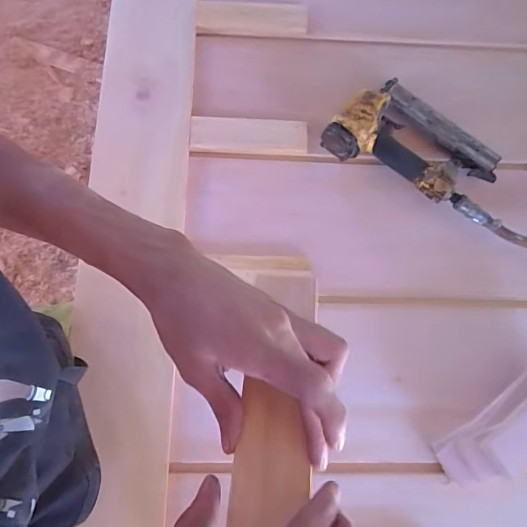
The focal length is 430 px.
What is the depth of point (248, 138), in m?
0.643
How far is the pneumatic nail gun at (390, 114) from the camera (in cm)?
63.1
